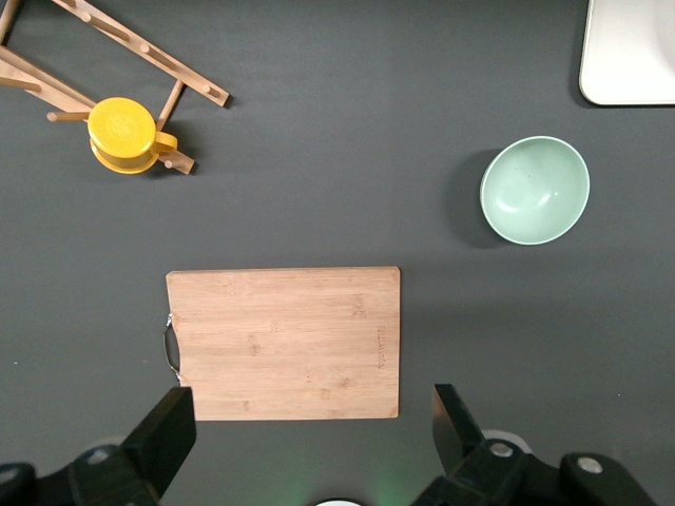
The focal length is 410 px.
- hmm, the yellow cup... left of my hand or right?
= left
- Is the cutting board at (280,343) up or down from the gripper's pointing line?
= down
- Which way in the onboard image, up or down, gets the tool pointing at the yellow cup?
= up
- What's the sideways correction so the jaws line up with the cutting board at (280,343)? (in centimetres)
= 7.9 left
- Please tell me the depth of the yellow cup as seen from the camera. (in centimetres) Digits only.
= 44.3
